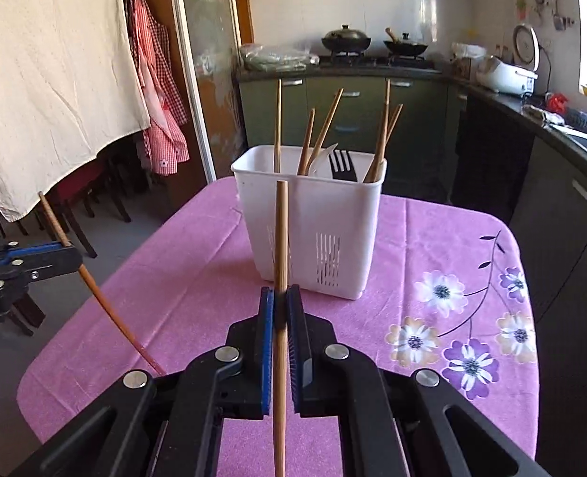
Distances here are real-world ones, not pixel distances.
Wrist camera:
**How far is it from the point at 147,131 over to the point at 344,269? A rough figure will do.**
about 115 cm

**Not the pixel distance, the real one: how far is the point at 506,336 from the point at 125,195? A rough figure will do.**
about 251 cm

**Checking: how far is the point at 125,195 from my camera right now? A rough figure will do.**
about 211 cm

